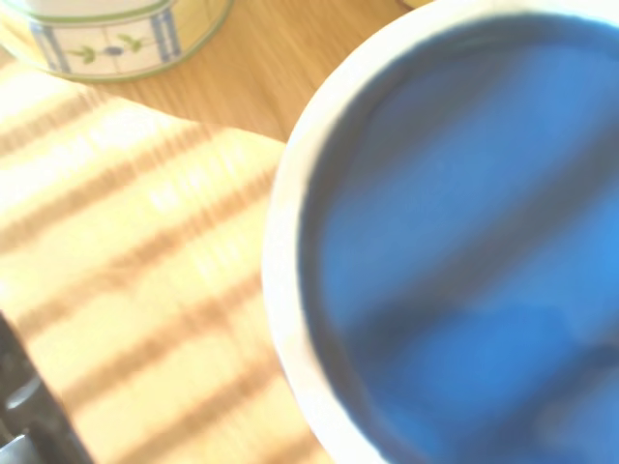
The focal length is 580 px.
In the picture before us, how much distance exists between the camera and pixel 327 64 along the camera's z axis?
0.187 m

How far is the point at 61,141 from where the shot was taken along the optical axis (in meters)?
0.170

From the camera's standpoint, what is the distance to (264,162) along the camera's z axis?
0.585ft

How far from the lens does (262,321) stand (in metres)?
0.171

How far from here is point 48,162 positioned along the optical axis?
168mm

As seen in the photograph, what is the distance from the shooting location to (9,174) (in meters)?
0.166
